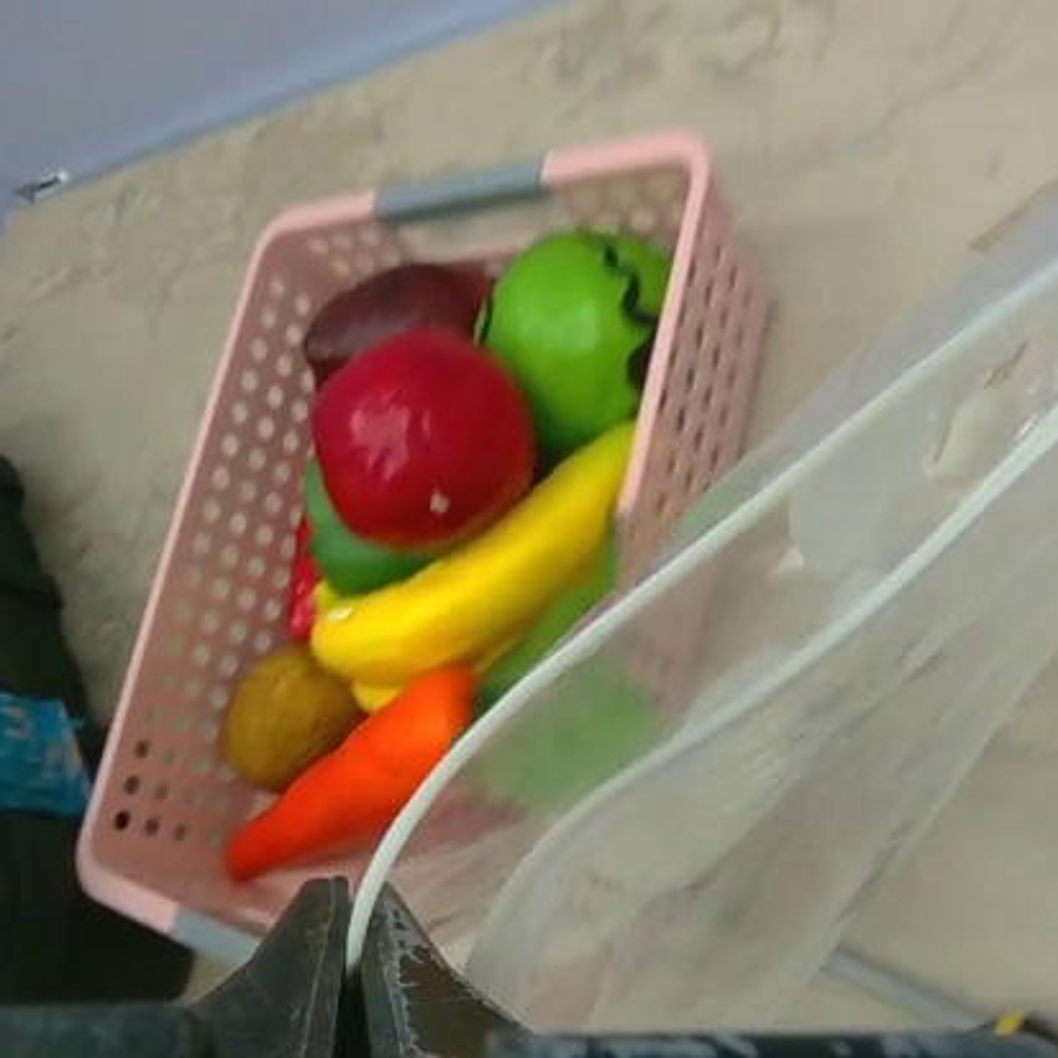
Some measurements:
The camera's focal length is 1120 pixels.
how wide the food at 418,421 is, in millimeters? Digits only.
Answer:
68
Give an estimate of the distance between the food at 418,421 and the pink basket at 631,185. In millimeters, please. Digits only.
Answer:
115
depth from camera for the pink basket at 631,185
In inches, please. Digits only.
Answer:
14.7
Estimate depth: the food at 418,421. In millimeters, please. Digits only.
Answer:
345
